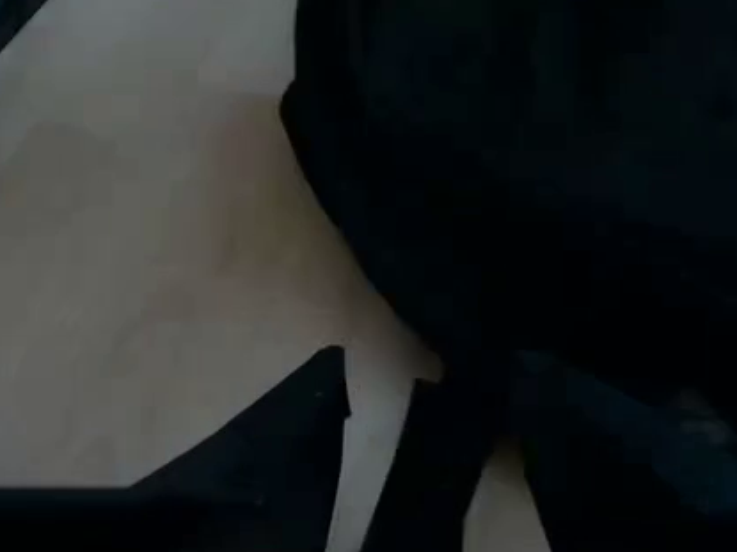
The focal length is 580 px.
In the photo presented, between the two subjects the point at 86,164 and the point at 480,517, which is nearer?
the point at 480,517

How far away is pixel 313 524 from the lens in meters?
0.08

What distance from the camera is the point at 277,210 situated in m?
0.20

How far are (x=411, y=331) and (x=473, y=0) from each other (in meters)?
0.11

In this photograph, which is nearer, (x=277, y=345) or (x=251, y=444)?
(x=251, y=444)

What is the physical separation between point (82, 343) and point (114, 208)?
0.162 feet

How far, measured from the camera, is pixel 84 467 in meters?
0.15

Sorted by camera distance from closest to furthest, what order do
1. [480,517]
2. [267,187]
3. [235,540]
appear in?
[235,540]
[480,517]
[267,187]

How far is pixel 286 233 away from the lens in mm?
192

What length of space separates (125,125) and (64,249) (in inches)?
2.20

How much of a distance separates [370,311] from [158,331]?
6.3 centimetres

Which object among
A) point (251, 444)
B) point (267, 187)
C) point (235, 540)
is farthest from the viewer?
point (267, 187)

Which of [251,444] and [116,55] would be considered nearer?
[251,444]

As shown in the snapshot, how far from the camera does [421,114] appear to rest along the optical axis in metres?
0.17

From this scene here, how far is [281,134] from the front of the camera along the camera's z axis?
0.702ft

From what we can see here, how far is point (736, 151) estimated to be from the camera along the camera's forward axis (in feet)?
0.52

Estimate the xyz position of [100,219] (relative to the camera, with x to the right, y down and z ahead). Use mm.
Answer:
(-88, -19, 190)

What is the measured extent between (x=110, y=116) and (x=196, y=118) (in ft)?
0.10

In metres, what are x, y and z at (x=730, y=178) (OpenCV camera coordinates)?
(0.098, -0.026, 0.154)

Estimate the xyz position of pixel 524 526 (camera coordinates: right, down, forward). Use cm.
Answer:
(4.0, 6.5, 14.8)

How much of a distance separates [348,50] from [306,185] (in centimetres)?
4.8

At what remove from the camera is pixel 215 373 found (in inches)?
6.48

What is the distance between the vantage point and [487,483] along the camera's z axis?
0.15 meters
